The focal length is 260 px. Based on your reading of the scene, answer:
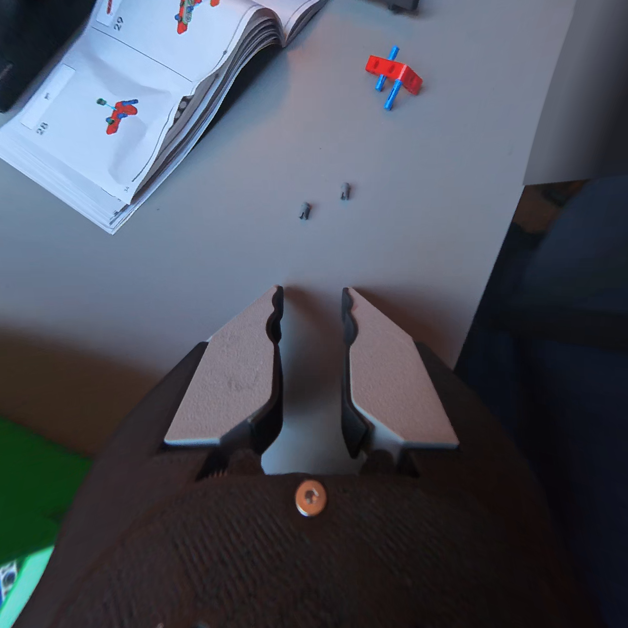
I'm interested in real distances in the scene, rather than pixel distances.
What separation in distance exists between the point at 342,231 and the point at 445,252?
6.4 cm

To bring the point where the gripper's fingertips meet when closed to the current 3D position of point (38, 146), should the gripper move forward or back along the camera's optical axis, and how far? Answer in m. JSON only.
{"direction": "forward", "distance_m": 0.038}

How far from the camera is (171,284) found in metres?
0.162

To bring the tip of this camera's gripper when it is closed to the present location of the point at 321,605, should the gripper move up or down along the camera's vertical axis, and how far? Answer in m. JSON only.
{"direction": "down", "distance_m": 0.057}

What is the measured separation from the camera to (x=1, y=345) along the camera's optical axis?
0.155m

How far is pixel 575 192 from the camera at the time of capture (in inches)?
7.18

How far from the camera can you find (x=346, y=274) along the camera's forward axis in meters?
0.160

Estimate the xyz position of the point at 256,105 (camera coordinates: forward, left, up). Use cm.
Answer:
(19.3, 4.2, 15.3)

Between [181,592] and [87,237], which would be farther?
[87,237]

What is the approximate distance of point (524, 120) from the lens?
181 mm

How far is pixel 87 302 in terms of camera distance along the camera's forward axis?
16.1 centimetres

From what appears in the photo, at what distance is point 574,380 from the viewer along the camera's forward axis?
6.09 inches

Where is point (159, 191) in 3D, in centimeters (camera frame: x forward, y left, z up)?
(17.8, 10.4, 8.3)

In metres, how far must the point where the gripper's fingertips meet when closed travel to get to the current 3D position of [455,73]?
0.196

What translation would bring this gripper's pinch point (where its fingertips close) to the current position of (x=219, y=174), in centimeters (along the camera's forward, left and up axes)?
(2.7, 6.4, 8.0)

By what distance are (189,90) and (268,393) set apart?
0.219 meters

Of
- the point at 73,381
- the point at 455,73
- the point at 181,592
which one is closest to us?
the point at 181,592

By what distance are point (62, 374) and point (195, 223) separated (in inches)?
4.57

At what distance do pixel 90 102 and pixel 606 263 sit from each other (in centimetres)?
36.7

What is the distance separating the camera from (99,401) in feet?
0.480

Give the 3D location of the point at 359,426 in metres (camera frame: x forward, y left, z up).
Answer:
(0.070, -0.012, -0.030)

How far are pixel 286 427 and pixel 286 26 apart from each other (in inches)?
11.29

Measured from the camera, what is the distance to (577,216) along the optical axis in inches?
7.01

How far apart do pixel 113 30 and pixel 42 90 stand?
0.231 ft

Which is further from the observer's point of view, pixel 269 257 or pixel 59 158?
pixel 59 158

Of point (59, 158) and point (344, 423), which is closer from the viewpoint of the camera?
point (344, 423)

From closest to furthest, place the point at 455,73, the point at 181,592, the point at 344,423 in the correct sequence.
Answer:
1. the point at 181,592
2. the point at 344,423
3. the point at 455,73
